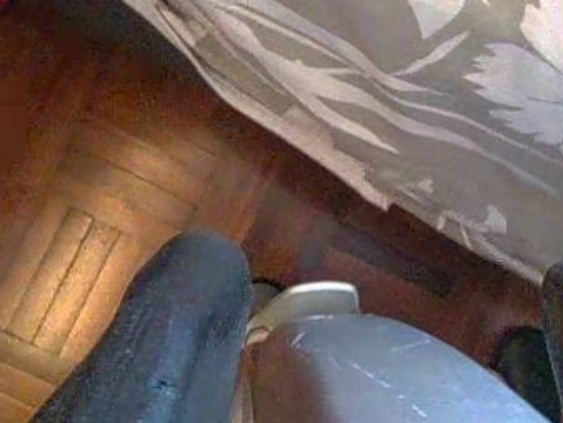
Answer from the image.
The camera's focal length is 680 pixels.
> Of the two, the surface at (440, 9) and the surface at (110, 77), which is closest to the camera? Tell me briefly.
the surface at (440, 9)
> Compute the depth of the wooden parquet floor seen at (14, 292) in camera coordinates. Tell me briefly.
The wooden parquet floor seen at (14, 292) sits about 25 inches away.
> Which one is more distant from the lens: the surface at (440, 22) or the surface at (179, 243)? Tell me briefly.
Probably the surface at (440, 22).
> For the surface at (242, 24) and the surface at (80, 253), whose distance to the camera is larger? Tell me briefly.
the surface at (80, 253)
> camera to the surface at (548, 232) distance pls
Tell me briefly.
Approximately 15 inches.
